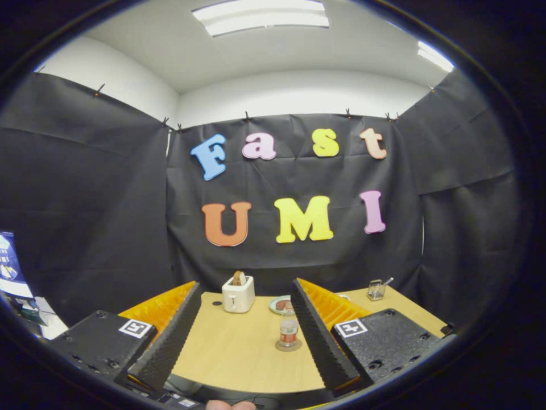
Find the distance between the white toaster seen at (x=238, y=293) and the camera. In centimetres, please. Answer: 72.9 cm.
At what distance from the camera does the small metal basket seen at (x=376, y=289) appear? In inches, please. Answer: 30.6 in.
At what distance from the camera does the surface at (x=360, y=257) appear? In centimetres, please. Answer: 103.2 cm.
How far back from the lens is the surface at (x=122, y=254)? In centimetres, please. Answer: 69.5 cm.
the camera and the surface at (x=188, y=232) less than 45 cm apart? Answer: No.
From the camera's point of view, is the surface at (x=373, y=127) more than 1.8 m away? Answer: No.
